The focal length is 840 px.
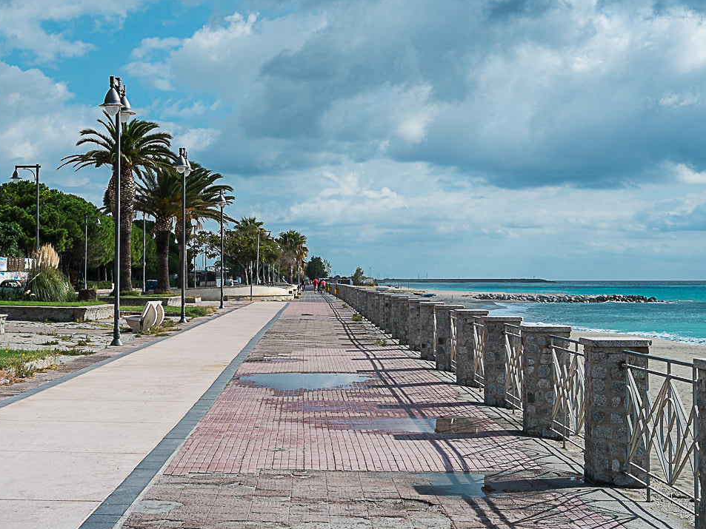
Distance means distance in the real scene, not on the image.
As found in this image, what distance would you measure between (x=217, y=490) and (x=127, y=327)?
19.9m

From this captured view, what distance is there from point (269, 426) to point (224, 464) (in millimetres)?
2088

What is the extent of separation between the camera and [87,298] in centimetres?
3625

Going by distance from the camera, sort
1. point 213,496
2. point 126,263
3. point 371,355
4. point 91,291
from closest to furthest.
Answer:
1. point 213,496
2. point 371,355
3. point 91,291
4. point 126,263

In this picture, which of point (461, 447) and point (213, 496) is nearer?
point (213, 496)

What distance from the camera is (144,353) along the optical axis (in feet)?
61.2

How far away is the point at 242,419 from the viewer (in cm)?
1052

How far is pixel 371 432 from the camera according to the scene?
32.2ft

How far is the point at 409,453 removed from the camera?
28.3 feet

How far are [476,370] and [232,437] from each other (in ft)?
18.3

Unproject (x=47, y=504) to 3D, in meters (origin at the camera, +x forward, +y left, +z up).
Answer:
(6.43, 2.33, -1.83)

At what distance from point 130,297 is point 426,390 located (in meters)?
29.9

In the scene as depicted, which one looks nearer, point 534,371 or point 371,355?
point 534,371

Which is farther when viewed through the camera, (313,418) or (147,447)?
(313,418)

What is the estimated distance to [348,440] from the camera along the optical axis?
930 centimetres

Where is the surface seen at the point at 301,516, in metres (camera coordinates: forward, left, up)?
(6.29, 0.39, -1.87)

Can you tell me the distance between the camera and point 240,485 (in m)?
7.15

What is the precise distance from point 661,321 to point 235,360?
2024 inches

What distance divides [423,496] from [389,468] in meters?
1.01

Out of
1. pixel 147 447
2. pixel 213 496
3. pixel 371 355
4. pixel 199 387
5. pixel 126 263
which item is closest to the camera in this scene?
pixel 213 496

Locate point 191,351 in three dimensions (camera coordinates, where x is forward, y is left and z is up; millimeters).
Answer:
(19429, 3751, -2005)

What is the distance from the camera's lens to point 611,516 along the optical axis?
21.1ft

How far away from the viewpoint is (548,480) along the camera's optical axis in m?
7.55
